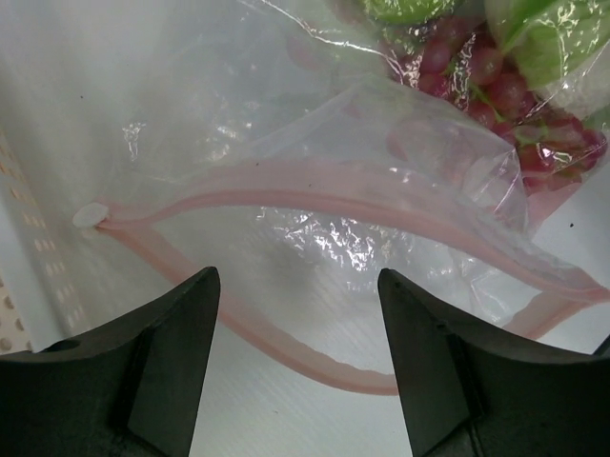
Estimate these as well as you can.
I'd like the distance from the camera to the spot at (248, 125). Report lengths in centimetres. 20.8 cm
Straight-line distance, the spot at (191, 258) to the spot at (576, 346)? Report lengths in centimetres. 26.0 cm
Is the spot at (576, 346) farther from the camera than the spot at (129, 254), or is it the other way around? the spot at (576, 346)
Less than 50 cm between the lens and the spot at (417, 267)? yes
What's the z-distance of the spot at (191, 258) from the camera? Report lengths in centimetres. 20.1 cm
